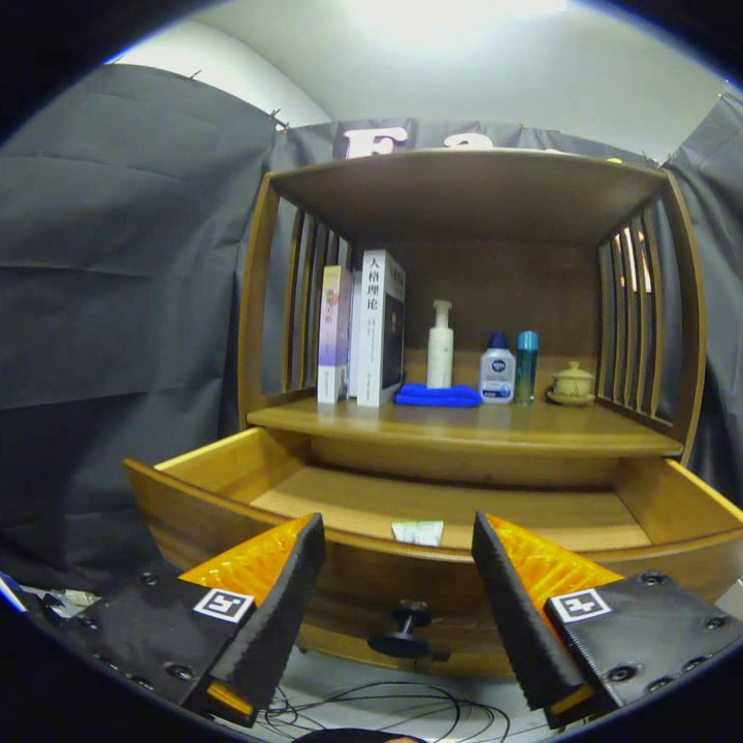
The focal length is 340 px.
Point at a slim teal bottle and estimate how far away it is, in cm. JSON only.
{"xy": [524, 383], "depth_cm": 56.1}
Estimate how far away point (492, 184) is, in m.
0.40
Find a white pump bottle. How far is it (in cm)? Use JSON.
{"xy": [442, 333], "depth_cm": 57.5}
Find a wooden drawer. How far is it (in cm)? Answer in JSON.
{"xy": [657, 522], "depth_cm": 27.4}
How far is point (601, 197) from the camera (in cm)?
37.6
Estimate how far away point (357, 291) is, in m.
0.55
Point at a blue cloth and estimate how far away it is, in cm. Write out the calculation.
Position in the image: (460, 395)
Edges: (396, 394), (480, 396)
Size in the image = sqrt((480 - 396)^2 + (396 - 394)^2) = 84 px
True size ≈ 13.1 cm
Depth = focal length * true size / size in the image = 340 * 13.1 / 84 = 53.0 cm
